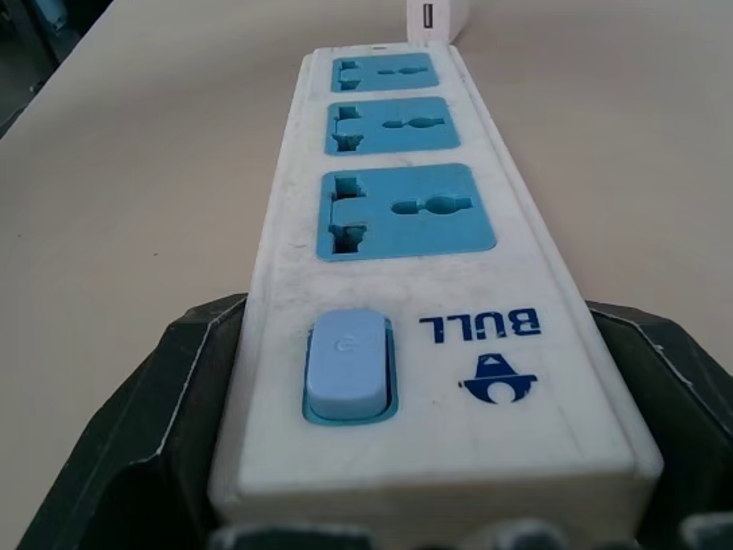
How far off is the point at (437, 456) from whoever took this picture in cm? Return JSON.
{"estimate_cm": 6.4}
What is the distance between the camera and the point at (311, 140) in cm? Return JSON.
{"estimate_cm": 13.1}
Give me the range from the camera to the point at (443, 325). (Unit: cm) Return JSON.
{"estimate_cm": 7.9}
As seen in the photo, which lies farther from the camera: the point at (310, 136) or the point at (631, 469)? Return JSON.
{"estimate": "point at (310, 136)"}
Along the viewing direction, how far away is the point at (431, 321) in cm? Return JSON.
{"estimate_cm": 7.9}
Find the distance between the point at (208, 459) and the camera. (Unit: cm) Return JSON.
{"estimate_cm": 6.6}
